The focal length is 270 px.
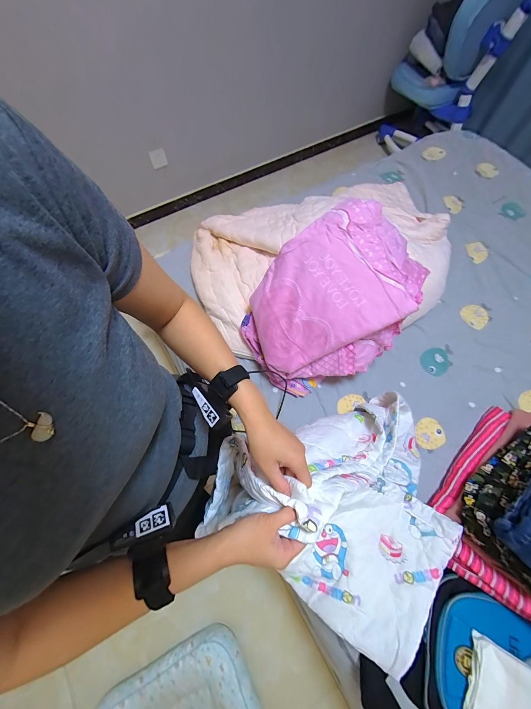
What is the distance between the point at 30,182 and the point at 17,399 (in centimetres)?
13.4

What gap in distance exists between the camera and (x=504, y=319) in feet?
3.13

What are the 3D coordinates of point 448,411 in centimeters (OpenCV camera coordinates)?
(57.7, 18.1, 86.0)

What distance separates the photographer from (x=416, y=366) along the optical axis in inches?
36.55

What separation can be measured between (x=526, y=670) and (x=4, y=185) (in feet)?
3.40

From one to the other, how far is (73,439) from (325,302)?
0.61 m

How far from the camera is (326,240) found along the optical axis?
0.69 m

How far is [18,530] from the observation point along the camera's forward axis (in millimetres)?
186

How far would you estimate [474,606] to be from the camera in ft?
2.04

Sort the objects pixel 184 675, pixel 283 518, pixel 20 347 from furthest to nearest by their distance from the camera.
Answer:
1. pixel 184 675
2. pixel 283 518
3. pixel 20 347

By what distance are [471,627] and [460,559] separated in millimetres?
126

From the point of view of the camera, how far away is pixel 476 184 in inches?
47.08

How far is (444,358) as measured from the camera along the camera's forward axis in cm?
92.0

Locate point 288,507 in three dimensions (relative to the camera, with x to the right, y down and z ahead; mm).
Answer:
(30, 201, 358)

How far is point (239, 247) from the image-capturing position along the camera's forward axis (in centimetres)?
104.6

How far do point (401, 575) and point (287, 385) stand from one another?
532 mm

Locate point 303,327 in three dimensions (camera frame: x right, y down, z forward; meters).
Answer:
(0.102, -0.072, 0.731)

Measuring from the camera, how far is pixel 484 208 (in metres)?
1.13

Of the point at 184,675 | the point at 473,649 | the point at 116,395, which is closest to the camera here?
the point at 116,395

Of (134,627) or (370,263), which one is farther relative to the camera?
(134,627)

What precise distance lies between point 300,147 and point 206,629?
9.633 ft

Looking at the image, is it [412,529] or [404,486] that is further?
[404,486]

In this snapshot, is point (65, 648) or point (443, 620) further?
point (443, 620)
